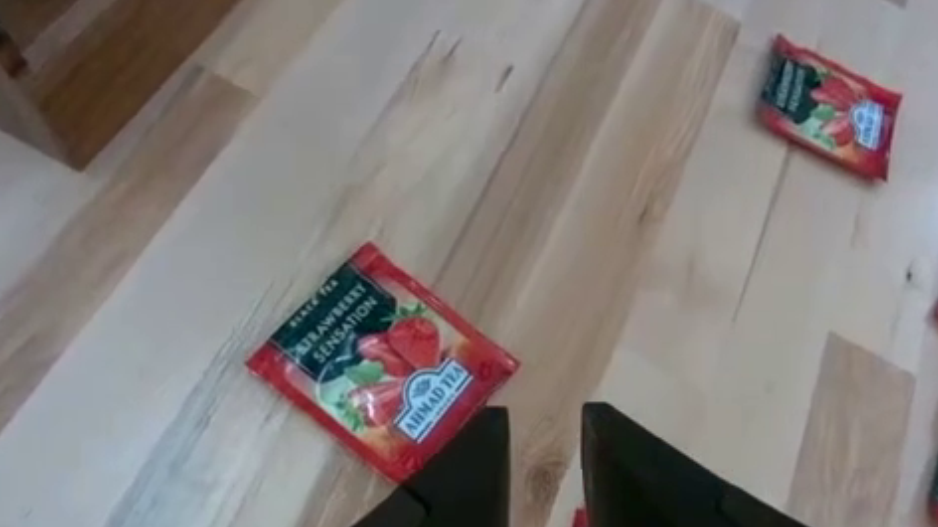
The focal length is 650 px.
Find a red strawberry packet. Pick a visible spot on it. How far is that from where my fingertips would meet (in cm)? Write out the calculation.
Where the fingertips would meet: pixel (550, 437), depth ~ 11.0 cm
Red strawberry packet: pixel (378, 360), depth ~ 23.4 cm
Forward = object depth - fingertip depth = 23.4 - 11.0 = 12.4 cm
Right of the fingertips ~ -5.1 cm
Down from the fingertips ~ -0.6 cm
Straight-line distance = sqrt(forward**2 + right**2 + down**2) = sqrt(12.4**2 + (-5.1)**2 + (-0.6)**2) = 13.4 cm
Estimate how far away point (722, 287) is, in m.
0.28
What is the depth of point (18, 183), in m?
0.23
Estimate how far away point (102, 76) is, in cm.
22.4
